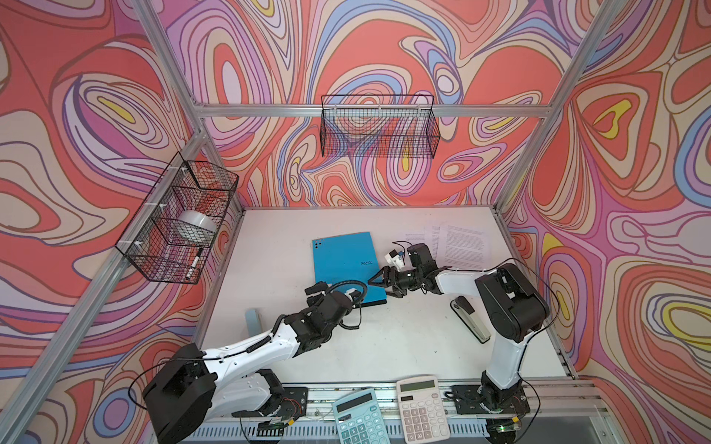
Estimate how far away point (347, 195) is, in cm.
124.1
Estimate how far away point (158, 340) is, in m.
0.762
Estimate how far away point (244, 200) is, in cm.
123.9
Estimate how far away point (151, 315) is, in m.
0.737
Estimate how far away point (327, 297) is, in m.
0.643
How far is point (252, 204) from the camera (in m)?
1.257
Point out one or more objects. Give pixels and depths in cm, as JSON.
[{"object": "white tape roll", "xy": [202, 219], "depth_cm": 75.6}]
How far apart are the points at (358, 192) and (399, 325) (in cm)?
60.3
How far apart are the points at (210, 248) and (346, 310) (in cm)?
43.5
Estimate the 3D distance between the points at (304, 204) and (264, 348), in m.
0.842
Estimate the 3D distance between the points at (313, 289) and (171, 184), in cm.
49.6
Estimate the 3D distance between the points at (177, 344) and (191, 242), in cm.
33.3
